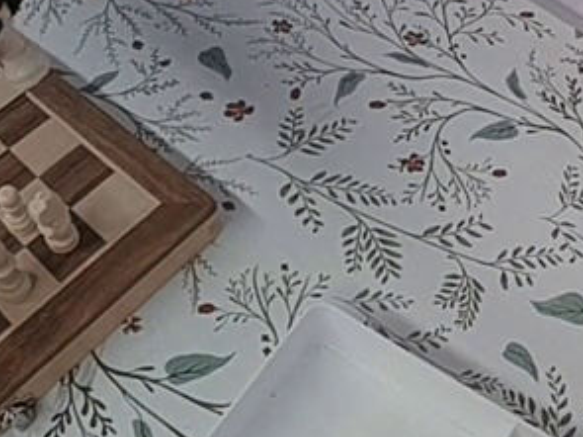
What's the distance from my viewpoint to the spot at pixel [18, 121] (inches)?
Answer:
14.2 inches
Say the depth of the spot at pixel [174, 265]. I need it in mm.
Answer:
329 millimetres
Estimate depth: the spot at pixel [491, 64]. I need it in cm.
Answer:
42.2 centimetres
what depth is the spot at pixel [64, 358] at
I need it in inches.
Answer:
11.6 inches
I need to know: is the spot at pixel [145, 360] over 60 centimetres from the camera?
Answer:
nope
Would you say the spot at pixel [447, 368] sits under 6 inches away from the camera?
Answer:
nope
